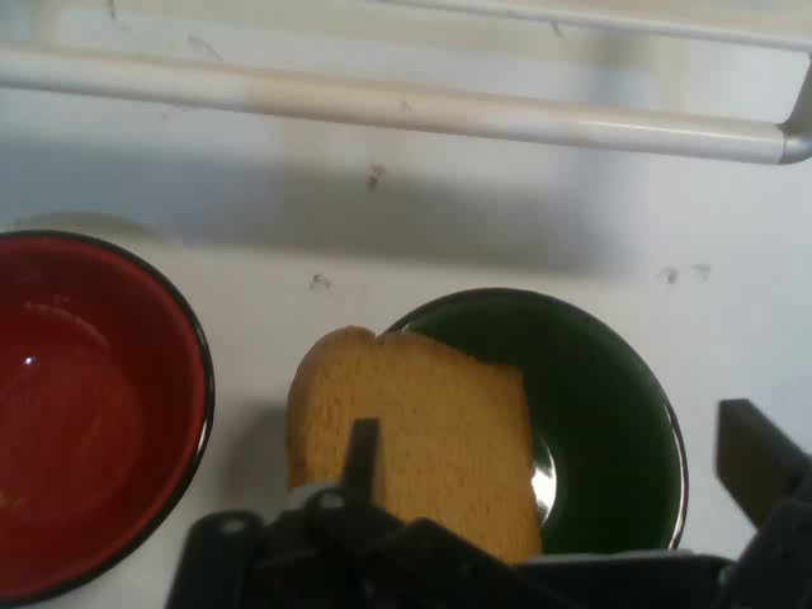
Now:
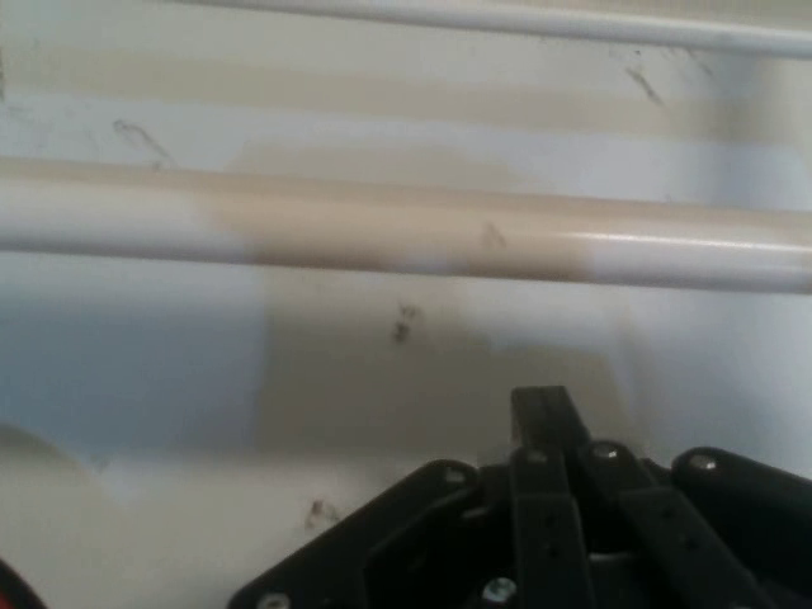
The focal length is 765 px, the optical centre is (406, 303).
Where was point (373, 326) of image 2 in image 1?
[354, 178]
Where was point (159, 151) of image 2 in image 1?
[217, 57]
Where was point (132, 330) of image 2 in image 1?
[203, 171]
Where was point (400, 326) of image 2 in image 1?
[372, 178]
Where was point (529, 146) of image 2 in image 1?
[467, 65]
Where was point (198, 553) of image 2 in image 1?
[246, 298]
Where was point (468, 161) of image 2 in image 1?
[424, 74]
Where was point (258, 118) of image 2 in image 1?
[282, 37]
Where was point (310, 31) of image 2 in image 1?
out of view
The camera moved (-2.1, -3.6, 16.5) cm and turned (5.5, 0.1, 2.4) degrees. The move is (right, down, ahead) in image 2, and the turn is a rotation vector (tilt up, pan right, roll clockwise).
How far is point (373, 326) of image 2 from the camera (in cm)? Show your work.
Same point in image 1: (354, 178)
Lens distortion: small
Corrected for the turn = (354, 178) rotated by (-5.5, -0.1, -2.4) degrees = (350, 255)
Disparity in y = 255 − 326 = -71 px
Pixels from centre = 255 − 303 = -48 px
Depth = (focal length × move down − pixels from centre × move ahead) ÷ disparity = (765 × (-3.6) − (-48) × 16.5) ÷ (-71) = (-2754 − (-792)) ÷ (-71) = -1962 ÷ (-71) = 27.6 cm
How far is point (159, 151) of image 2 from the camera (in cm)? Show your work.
Same point in image 1: (217, 57)
Lens distortion: small
Corrected for the turn = (217, 57) rotated by (-5.5, -0.1, -2.4) degrees = (212, 144)
Disparity in x = 212 − 159 = 53 px
Pixels from centre = 212 − 406 = -194 px
Depth = (focal length × move right − pixels from centre × move ahead) ÷ disparity = (765 × (-2.1) − (-194) × 16.5) ÷ 53 = (-1606.5 − (-3201)) ÷ 53 = 1594.5 ÷ 53 = 30.1 cm
